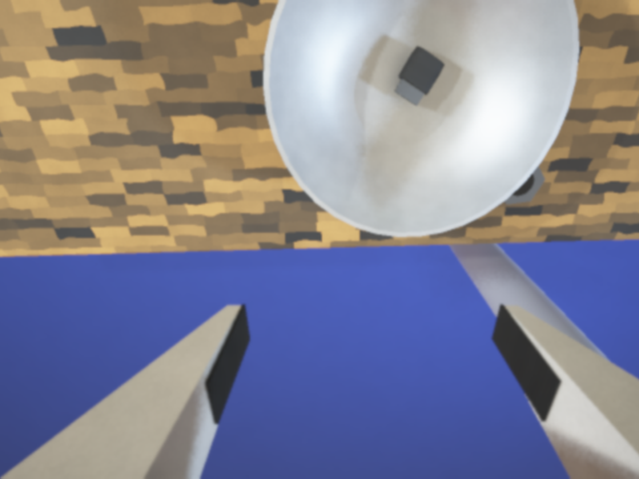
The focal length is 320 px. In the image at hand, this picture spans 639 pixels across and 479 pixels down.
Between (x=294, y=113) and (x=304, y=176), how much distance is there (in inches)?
1.59

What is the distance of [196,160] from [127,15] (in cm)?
9.6

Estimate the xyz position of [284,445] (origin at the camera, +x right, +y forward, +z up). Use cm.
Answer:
(-19.2, 185.4, -117.7)

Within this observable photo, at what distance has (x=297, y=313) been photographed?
143.5 cm

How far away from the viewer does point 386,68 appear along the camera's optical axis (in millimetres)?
214

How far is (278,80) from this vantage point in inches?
7.42

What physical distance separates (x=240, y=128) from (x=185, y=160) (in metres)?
0.05

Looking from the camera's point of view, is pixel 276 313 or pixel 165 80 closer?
pixel 165 80

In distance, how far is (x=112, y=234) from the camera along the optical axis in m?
0.29

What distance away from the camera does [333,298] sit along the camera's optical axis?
138.9 cm

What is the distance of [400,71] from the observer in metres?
0.21

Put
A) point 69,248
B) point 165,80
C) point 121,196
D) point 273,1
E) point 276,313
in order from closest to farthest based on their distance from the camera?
point 273,1, point 165,80, point 121,196, point 69,248, point 276,313

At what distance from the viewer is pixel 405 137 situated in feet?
0.76

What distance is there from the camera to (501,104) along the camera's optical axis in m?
0.20

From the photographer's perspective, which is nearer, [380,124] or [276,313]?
[380,124]

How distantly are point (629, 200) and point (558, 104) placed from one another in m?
0.14

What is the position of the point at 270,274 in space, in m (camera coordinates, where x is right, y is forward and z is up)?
(-0.195, 1.355, -0.148)

